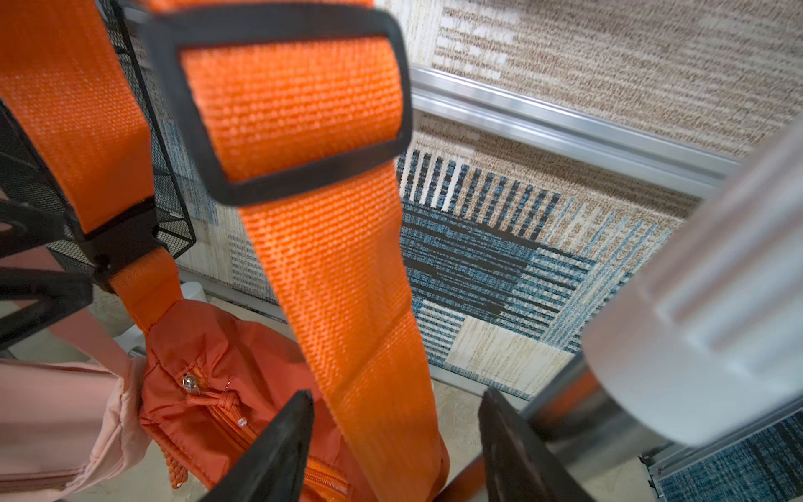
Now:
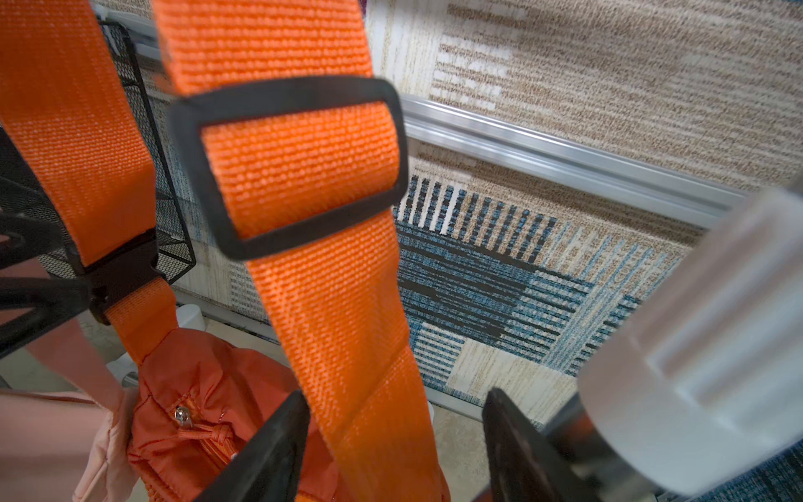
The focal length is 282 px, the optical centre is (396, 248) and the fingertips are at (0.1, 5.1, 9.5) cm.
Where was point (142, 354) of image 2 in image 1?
[148, 323]
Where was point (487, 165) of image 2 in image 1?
[491, 138]
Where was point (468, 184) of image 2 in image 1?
[470, 159]
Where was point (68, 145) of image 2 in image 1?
[59, 103]
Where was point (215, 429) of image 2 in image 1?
[222, 396]
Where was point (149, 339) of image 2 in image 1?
[154, 309]
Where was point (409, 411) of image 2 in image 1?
[411, 376]
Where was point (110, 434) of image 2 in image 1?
[122, 398]
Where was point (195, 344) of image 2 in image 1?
[200, 315]
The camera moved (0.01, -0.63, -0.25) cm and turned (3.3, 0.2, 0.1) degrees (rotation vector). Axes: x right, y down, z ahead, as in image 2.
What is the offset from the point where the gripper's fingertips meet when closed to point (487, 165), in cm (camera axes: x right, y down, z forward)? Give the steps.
Match in image 1: (491, 138)
Lens distortion: small
With the camera's turn undone = (491, 138) rotated by (-3.3, -0.2, -0.1) degrees = (488, 156)
Disparity in y = 156 - 165 = -9 px, too small to triangulate
Estimated depth ≈ 30.6 cm
Right of the camera ≈ 9.9 cm
Down from the camera ≈ -8.4 cm
From the fingertips = (right, down, depth) - fingertips = (9.9, -8.4, 30.6) - (0.1, 5.1, 9.5) = (9.8, -13.5, 21.1) cm
Is that point where the fingertips would close? no
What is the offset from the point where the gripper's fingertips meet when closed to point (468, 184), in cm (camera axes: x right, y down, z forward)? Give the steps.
Match in image 1: (470, 159)
Lens distortion: small
With the camera's turn undone = (470, 159) rotated by (-3.3, -0.2, -0.1) degrees = (468, 177)
Disparity in y = 177 - 184 = -7 px, too small to triangulate
Estimated depth ≈ 32.3 cm
Right of the camera ≈ 8.2 cm
Down from the camera ≈ -6.8 cm
From the fingertips = (right, down, depth) - fingertips = (8.2, -6.8, 32.3) - (0.1, 5.1, 9.5) = (8.1, -11.9, 22.8) cm
Is that point where the fingertips would close? no
